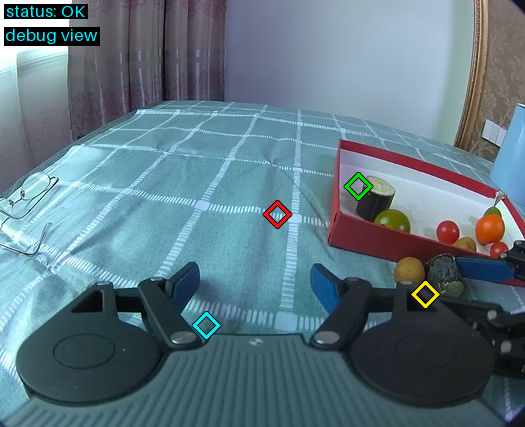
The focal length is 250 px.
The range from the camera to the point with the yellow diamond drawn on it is 3.0 inches.
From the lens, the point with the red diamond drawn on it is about 8.9 inches away.
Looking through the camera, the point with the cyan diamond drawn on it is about 5.2 inches away.
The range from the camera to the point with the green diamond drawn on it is 11.0 inches.
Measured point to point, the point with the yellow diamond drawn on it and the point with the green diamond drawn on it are 8.7 inches apart.
